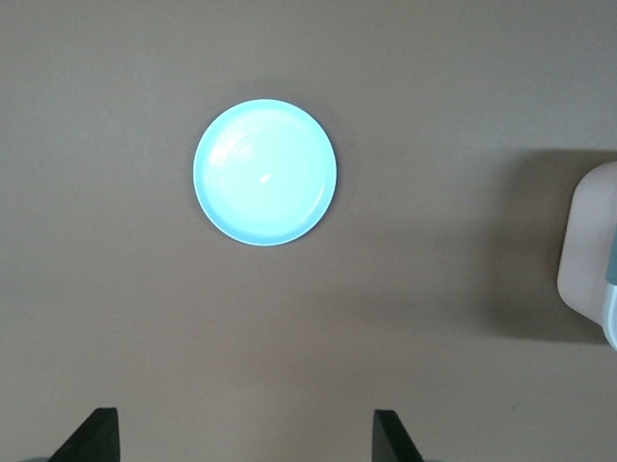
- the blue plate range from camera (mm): 566
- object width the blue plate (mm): 187
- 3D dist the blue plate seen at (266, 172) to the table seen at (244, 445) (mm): 411
